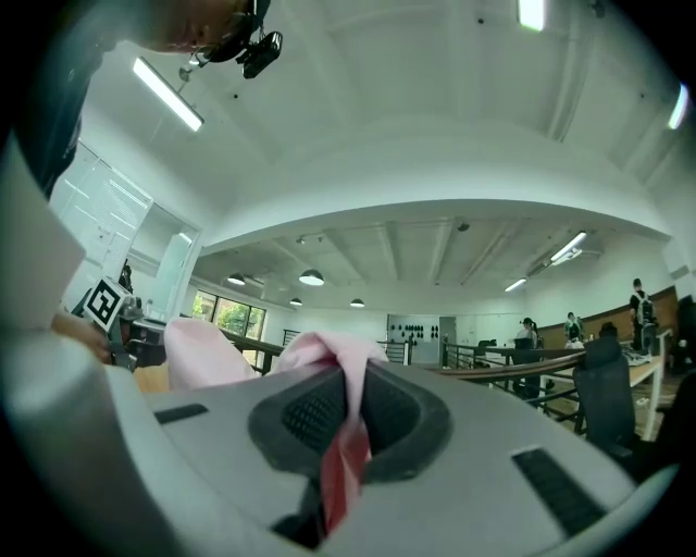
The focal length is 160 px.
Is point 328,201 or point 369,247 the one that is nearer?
point 328,201

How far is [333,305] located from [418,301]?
12.888ft

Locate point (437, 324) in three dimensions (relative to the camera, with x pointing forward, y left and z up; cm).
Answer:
(715.9, -399.6, -228.4)

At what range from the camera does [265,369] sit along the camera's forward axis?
1.16 m

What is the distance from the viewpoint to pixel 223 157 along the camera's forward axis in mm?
2110

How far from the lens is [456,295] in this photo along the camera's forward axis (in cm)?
655.1

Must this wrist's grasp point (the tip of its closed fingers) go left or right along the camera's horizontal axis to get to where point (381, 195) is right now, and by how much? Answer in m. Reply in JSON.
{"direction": "right", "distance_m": 0.250}

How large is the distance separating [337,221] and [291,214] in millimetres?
541

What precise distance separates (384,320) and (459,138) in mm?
6869

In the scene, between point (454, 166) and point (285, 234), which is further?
point (285, 234)

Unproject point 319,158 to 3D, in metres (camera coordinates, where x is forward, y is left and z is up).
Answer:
(2.046, 0.502, 1.719)

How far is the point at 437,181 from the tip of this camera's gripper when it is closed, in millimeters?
1633

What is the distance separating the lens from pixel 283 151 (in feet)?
7.66

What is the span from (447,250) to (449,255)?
273 millimetres

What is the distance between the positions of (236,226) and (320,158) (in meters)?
1.58

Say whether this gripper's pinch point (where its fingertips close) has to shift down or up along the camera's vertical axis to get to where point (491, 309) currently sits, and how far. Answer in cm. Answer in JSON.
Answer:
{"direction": "down", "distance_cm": 136.2}

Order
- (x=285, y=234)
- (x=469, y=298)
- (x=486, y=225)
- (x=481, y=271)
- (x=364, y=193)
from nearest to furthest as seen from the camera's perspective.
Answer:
(x=364, y=193) → (x=285, y=234) → (x=486, y=225) → (x=481, y=271) → (x=469, y=298)

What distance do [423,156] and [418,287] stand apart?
640.1cm

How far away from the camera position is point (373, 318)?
735.5 cm

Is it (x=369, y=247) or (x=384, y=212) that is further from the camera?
(x=369, y=247)

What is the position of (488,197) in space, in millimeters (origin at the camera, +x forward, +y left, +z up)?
(1028, -1094, 644)

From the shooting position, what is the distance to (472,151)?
4.167ft

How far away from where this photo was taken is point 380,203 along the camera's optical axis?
1.32 m

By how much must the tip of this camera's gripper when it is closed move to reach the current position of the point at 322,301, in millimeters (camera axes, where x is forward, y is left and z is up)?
(7792, 1532, -1177)

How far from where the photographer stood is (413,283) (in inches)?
287.30

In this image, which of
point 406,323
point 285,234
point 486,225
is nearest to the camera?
point 285,234

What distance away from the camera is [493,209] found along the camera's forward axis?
1.09 m
